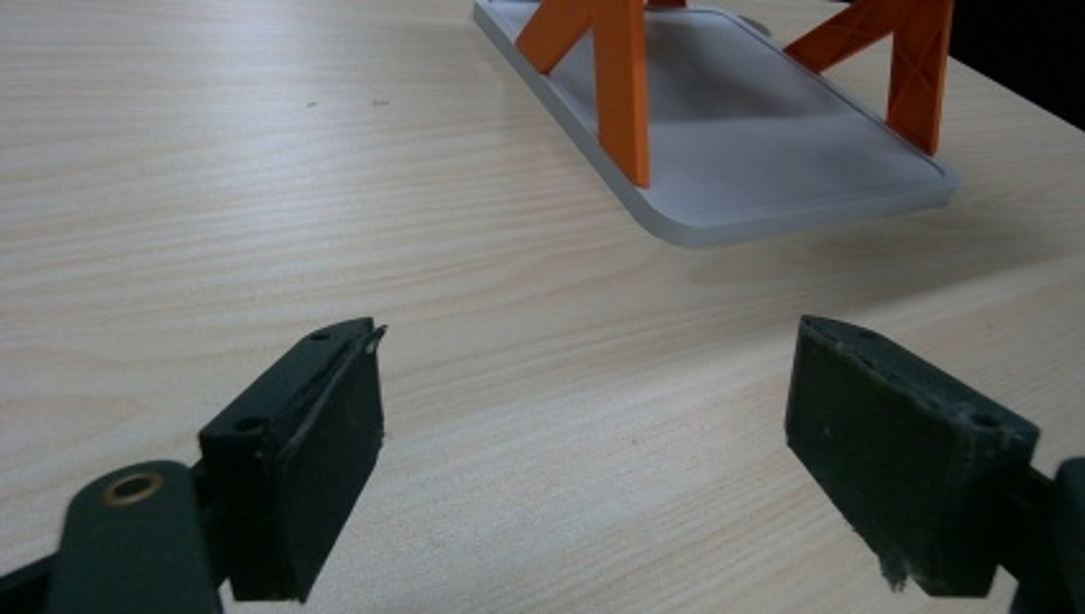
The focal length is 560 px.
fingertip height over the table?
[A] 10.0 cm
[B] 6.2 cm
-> B
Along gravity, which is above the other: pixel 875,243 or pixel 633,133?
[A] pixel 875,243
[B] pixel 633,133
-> B
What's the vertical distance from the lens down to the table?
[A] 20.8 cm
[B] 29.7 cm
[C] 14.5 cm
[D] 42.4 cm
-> C
